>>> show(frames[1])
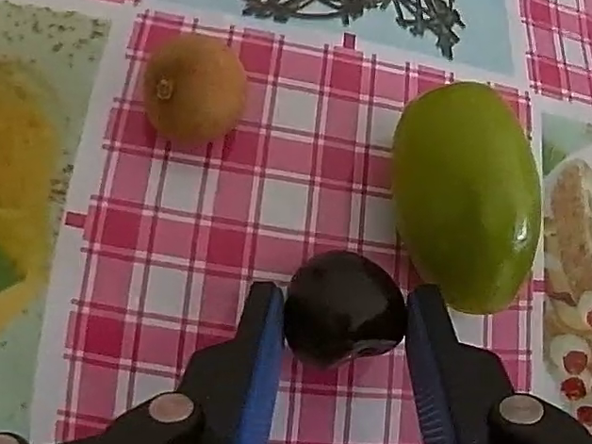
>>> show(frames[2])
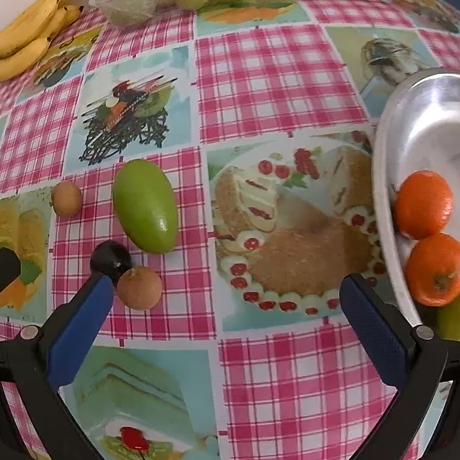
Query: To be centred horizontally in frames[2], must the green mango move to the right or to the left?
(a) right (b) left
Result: (a)
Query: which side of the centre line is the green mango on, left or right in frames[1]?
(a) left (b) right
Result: (b)
